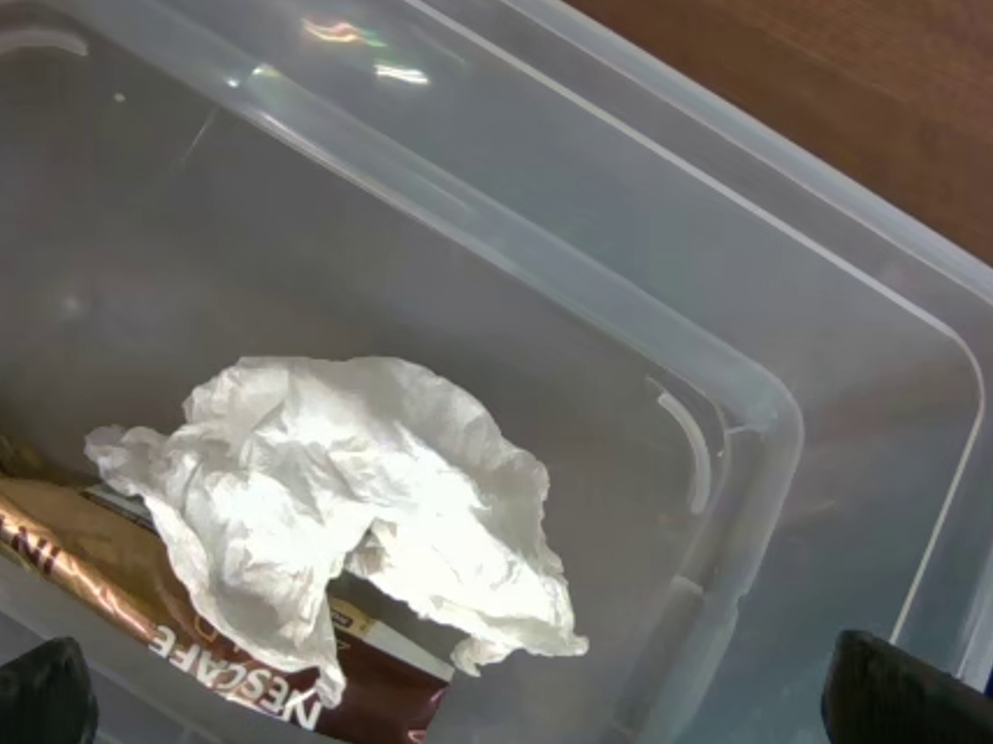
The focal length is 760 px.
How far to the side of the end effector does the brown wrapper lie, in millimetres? left: 98
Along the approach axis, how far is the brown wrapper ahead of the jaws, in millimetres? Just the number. 85
